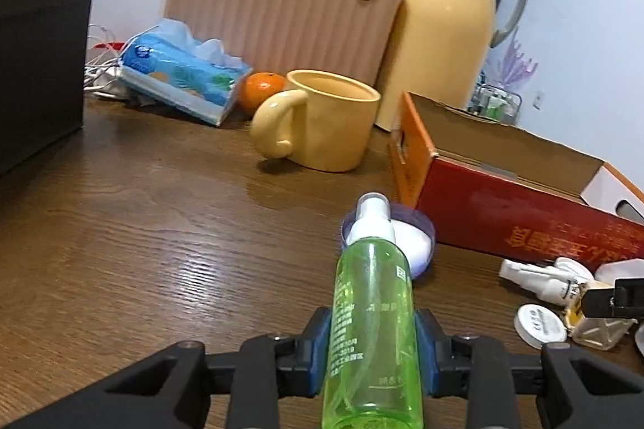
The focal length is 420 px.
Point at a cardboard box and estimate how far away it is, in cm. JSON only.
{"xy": [501, 190], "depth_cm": 31.8}
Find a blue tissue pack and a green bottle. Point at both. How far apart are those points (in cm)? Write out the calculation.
Blue tissue pack: pixel (176, 69), depth ~ 37.9 cm
Green bottle: pixel (371, 383), depth ~ 10.8 cm
Gap across the image ~ 28.5 cm
Depth gap = 37.9 - 10.8 = 27.1 cm
Distance = sqrt(gap across the image**2 + depth gap**2) = sqrt(28.5**2 + 27.1**2) = 39.3 cm
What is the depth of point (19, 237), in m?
0.195
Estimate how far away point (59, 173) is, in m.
0.263
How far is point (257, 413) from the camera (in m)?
0.067
